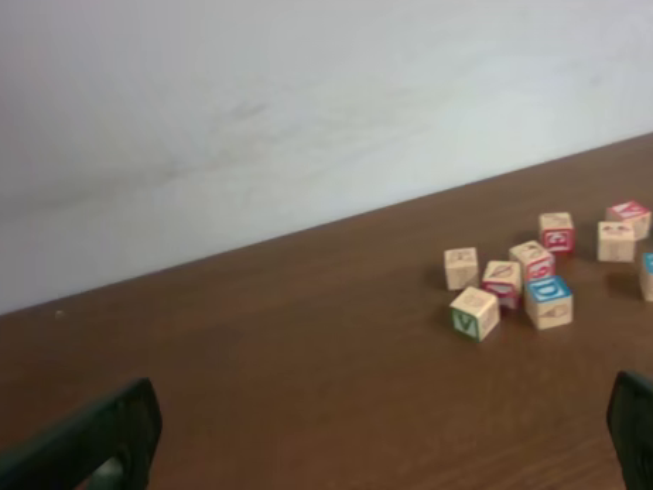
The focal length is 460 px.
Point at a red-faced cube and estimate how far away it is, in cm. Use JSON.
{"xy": [557, 226], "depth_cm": 46.2}
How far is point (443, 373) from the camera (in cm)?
37.5
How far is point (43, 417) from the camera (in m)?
0.423
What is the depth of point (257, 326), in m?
0.474
